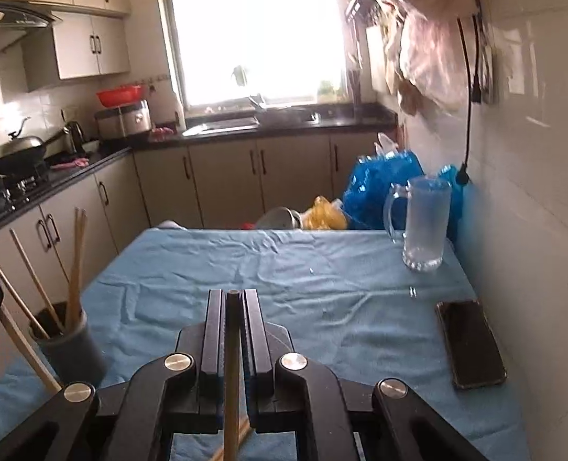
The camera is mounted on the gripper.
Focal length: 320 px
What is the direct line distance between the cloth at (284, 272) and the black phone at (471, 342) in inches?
13.4
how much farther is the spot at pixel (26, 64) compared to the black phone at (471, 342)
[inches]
33.1
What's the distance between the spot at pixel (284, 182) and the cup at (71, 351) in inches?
55.4
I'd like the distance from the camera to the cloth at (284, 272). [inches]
22.6
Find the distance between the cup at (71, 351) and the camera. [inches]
11.8
